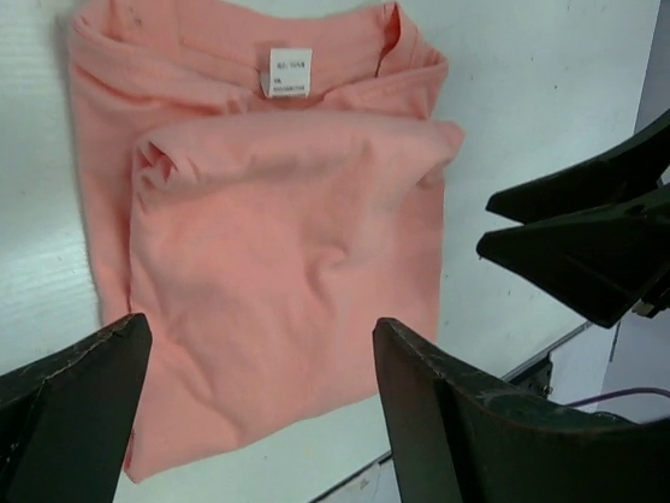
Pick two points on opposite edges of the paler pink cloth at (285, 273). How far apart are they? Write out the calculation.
True span ≈ 23.2 cm
Opposite edges: (253, 11), (303, 417)
Span in pixels = √((303 - 253)² + (417 - 11)²) = 409 px
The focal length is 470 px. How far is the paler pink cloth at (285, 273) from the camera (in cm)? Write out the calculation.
Depth = focal length · true span / span in pixels = 470 · 23.2 / 409 = 26.7 cm
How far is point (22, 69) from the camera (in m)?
0.193
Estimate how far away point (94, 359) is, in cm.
10.8
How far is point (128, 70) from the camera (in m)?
0.198
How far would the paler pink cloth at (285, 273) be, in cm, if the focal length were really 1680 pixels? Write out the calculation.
Depth = focal length · true span / span in pixels = 1680 · 23.2 / 409 = 95.3 cm
